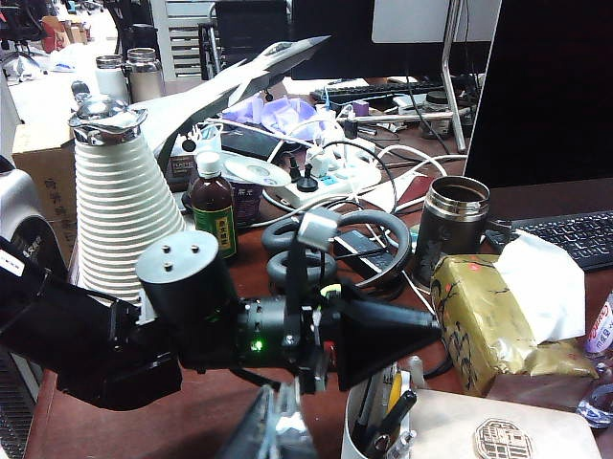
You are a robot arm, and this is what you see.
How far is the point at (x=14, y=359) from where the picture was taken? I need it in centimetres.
56.3

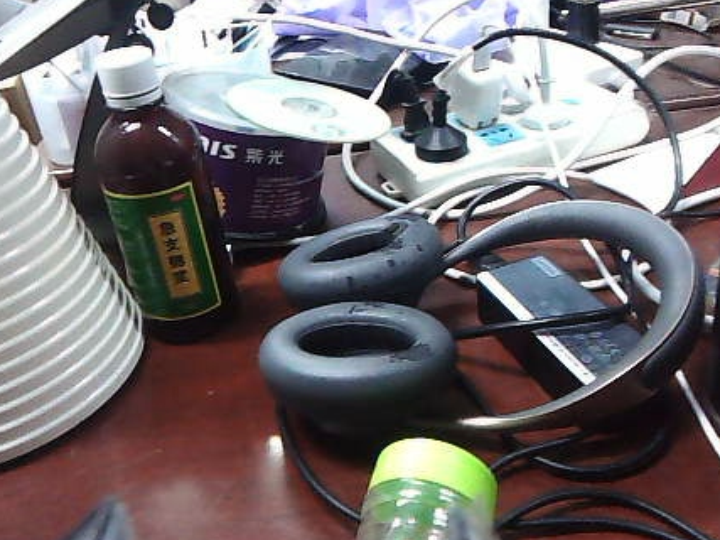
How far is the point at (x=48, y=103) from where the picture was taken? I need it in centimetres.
61.2

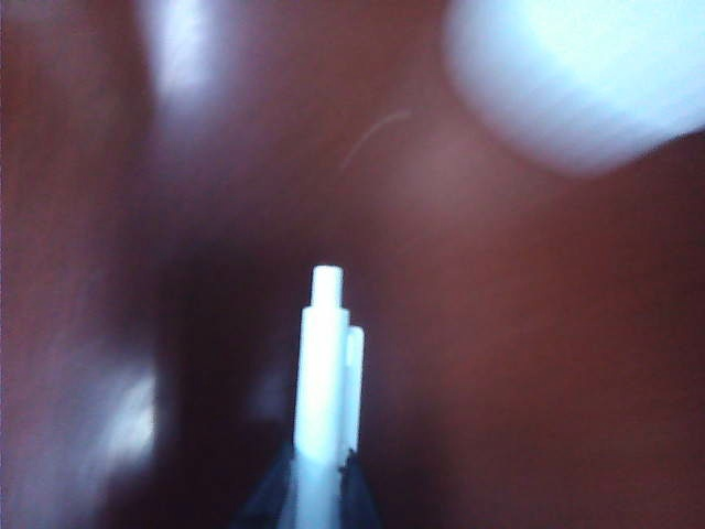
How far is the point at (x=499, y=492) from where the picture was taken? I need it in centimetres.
15.5

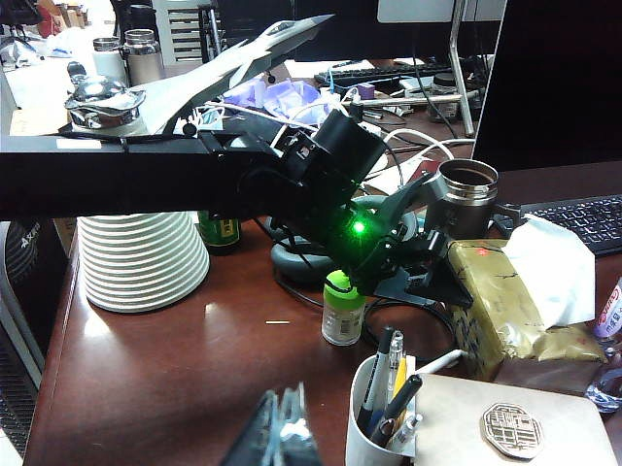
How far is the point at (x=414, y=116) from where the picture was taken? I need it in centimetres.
113.7

